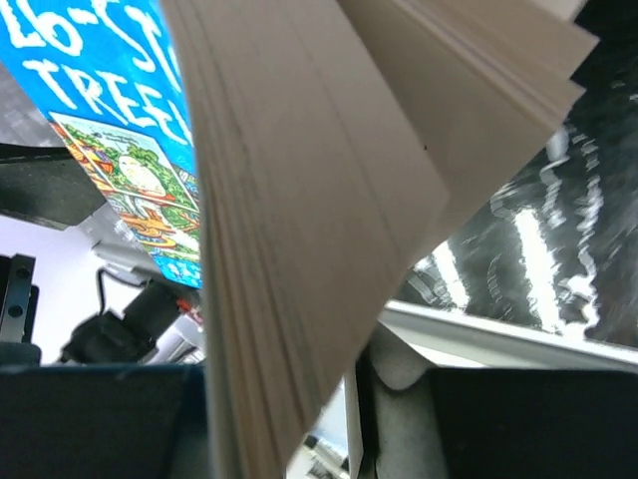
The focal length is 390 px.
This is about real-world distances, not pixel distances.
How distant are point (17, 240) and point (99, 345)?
34.0 cm

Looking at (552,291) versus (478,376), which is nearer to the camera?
(478,376)

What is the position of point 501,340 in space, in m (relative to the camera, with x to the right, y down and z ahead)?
(0.088, 0.047, 0.190)

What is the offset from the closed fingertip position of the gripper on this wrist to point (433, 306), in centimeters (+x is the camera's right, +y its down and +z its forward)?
(6.1, 1.5, 6.1)

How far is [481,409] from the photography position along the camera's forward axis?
6.1 cm

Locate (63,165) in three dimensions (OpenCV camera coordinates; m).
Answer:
(-0.108, -0.033, 0.160)

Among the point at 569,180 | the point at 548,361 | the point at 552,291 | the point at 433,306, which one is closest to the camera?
the point at 569,180

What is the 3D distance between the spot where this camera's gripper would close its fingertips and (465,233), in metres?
0.064

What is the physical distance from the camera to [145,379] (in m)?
0.052

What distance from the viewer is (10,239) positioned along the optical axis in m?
0.660

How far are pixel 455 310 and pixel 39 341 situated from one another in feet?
2.567

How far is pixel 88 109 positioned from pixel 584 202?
15.0 centimetres

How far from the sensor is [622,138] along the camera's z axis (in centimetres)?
10.1

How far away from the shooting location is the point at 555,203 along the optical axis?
125mm

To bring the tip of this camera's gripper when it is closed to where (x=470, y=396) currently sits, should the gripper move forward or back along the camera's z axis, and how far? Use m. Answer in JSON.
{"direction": "back", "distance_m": 0.085}

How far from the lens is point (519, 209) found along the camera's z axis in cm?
13.5

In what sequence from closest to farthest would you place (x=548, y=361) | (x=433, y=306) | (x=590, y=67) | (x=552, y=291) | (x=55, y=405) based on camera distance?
(x=55, y=405)
(x=590, y=67)
(x=552, y=291)
(x=548, y=361)
(x=433, y=306)

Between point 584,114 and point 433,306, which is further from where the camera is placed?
point 433,306

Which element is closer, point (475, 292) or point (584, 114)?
point (584, 114)

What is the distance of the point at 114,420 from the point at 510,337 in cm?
18.3

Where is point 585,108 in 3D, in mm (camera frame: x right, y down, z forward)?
(69, -36, 102)

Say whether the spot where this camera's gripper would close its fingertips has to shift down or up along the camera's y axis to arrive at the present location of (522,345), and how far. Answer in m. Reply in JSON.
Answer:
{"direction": "down", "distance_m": 0.029}

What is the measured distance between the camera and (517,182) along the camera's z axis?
0.420 feet

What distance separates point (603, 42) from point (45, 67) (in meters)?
0.137

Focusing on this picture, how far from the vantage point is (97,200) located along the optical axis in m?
0.185

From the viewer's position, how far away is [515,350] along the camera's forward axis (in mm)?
186

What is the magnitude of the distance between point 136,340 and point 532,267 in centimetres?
49.1
